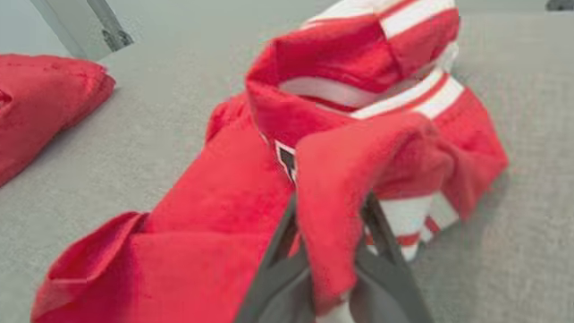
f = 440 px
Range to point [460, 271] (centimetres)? Estimated at 16.2 cm.
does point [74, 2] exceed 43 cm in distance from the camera Yep.
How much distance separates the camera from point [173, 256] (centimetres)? Approximately 19.4 cm.
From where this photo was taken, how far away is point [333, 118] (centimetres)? Close to 16.4 cm.
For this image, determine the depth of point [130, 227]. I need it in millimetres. Estimated at 210 mm.
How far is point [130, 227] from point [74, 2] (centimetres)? Close to 101.3 cm.
